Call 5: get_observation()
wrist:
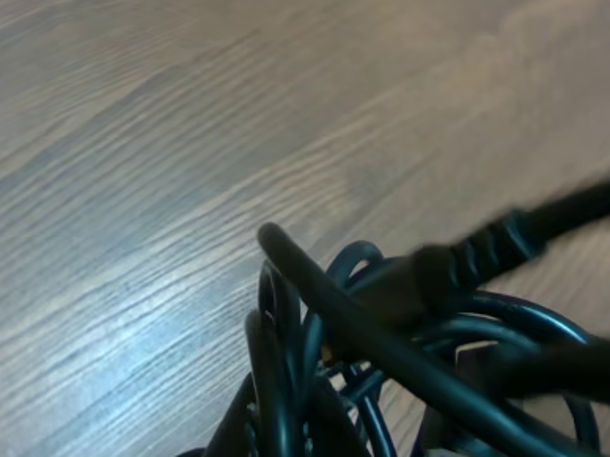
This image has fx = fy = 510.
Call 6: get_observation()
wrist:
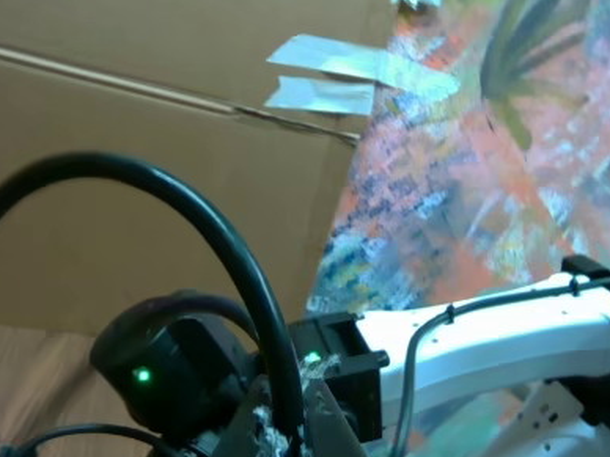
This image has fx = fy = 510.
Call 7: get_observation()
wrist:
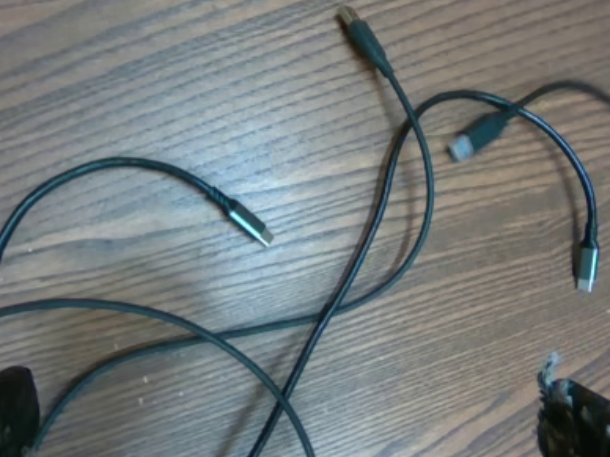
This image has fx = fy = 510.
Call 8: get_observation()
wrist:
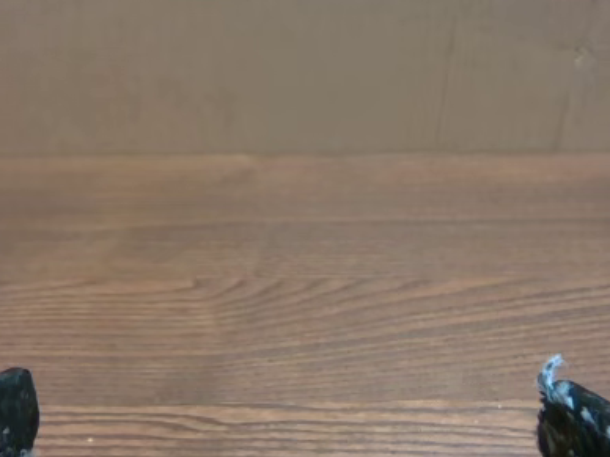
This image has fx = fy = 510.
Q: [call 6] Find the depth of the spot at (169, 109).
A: It's about 77.8 centimeters away.
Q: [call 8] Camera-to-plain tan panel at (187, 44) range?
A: Depth: 55.9 centimeters.
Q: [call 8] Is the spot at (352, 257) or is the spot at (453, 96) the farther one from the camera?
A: I'd go with the spot at (453, 96).
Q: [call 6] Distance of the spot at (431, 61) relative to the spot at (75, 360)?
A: Approximately 76.0 centimeters.
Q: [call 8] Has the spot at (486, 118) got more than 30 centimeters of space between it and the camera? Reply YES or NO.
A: YES
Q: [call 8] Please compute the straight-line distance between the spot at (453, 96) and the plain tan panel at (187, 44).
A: Just about 30.7 centimeters.
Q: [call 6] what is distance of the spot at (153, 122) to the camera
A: That's 78.0 centimeters.
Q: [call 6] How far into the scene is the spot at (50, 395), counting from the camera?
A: I'd say 72.1 centimeters.
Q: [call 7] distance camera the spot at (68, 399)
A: Roughly 25.1 centimeters.
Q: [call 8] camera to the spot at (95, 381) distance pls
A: Around 31.5 centimeters.
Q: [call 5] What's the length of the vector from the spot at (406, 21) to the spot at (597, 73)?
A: Just about 23.2 centimeters.
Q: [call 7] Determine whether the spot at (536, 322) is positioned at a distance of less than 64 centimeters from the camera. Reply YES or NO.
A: YES
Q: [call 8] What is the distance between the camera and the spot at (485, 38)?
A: 55.8 centimeters, roughly.
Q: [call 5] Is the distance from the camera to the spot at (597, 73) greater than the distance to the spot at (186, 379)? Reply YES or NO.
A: YES
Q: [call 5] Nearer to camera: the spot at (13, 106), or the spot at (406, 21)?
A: The spot at (13, 106).
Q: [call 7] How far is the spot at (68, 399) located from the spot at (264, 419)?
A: roughly 10.0 centimeters
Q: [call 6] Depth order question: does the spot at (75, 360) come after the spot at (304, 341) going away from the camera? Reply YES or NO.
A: YES
